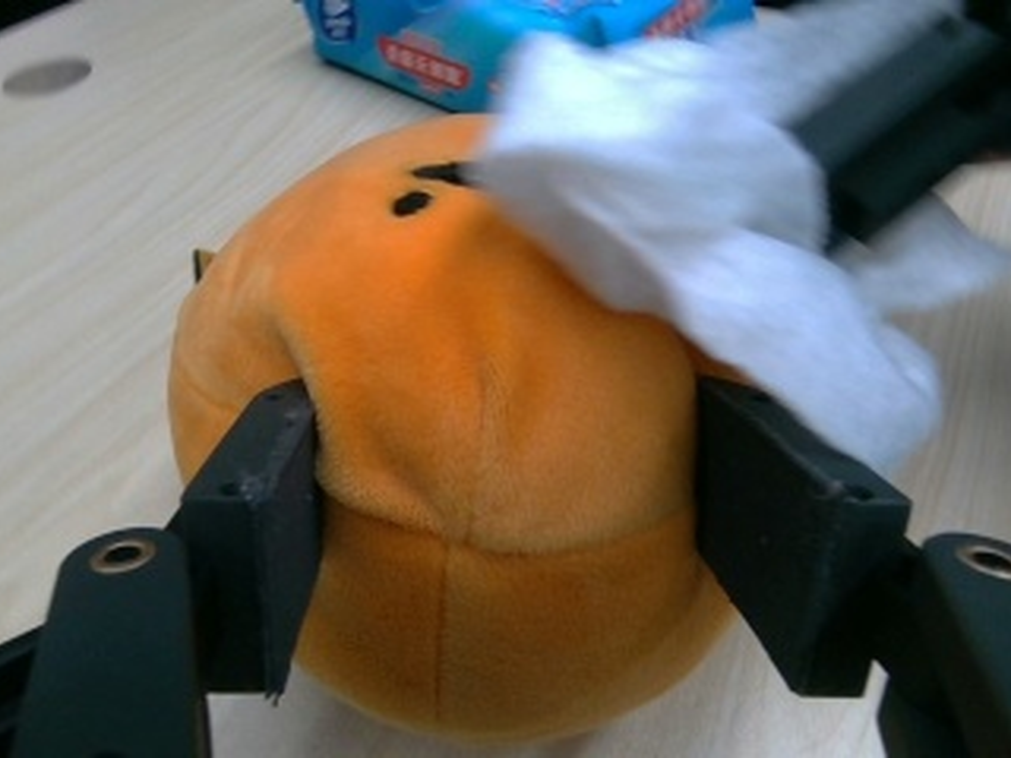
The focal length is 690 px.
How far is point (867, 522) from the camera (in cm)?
6.5
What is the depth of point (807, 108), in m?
0.079
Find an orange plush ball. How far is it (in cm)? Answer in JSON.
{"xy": [519, 607], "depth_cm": 8.3}
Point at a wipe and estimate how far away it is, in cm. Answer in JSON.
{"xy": [646, 165], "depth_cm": 7.5}
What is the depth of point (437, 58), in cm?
31.2
